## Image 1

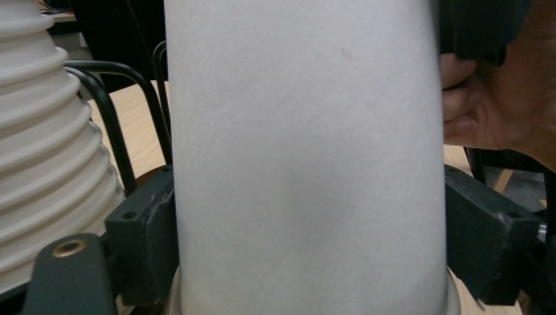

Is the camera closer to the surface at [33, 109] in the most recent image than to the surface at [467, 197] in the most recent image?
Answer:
No.
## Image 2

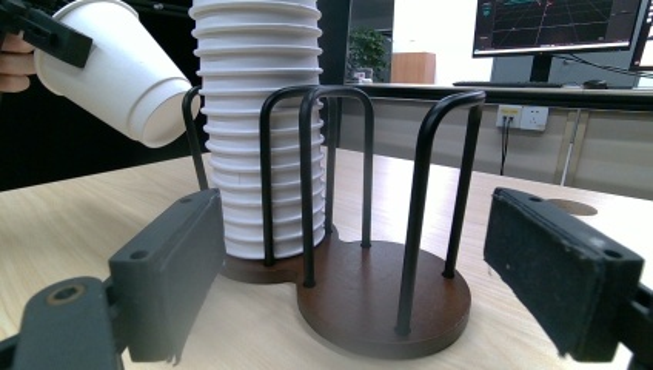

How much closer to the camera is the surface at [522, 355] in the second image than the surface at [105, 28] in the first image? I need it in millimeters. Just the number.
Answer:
960
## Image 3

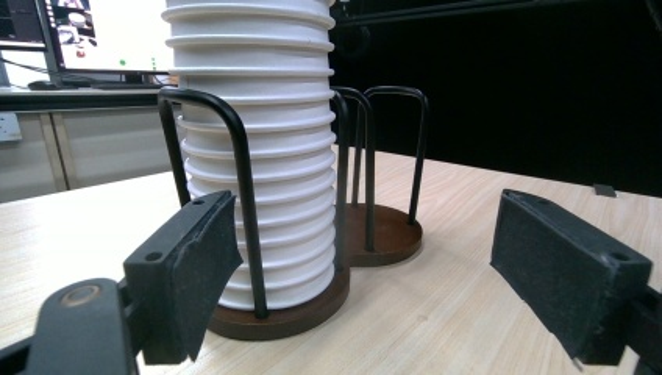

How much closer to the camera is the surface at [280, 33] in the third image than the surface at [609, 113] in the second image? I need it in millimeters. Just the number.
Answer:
992
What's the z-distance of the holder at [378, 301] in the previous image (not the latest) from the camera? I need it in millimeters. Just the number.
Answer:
193
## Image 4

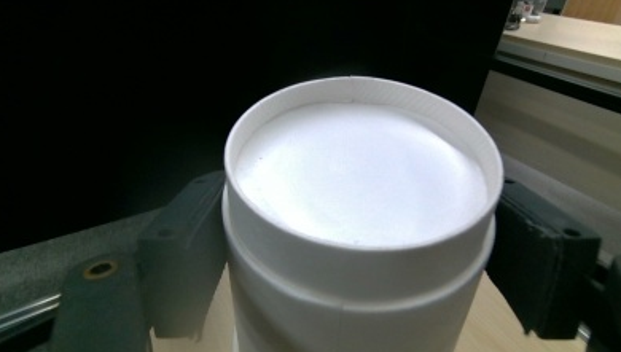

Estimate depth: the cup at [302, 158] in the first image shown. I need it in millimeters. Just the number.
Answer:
56
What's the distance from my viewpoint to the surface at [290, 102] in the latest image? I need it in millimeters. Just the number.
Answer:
97
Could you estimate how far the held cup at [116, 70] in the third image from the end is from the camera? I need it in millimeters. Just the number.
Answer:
236
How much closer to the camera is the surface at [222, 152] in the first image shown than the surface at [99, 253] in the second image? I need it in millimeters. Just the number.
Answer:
209
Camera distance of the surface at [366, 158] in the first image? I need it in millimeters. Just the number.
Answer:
57
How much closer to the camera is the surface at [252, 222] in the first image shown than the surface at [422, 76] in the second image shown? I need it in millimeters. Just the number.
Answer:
3961
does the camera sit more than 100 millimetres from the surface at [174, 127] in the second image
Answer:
Yes.
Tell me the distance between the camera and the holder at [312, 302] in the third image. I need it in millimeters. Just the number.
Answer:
197
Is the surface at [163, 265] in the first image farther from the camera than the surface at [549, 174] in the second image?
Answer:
No.
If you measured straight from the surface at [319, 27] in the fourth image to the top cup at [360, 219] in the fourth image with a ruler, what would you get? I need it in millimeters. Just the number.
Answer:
1228
